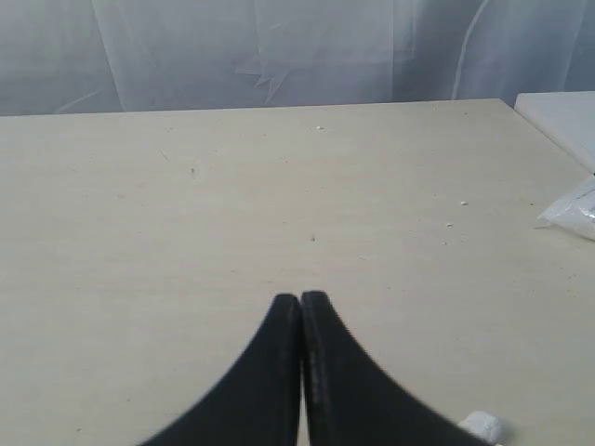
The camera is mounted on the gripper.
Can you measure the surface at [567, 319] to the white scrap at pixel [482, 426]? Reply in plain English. Straight line: 12.5 centimeters.
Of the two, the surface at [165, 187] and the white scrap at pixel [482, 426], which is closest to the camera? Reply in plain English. The white scrap at pixel [482, 426].
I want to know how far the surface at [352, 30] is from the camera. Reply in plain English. Its depth is about 71.6 centimeters.
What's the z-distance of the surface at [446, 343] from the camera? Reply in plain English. Roughly 32.0 centimeters.
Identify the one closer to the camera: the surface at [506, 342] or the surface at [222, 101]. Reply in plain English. The surface at [506, 342] is nearer.
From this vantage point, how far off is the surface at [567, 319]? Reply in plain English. Around 33.6 centimeters.
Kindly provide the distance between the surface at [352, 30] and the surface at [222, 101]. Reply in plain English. Estimated: 24.2 centimeters.
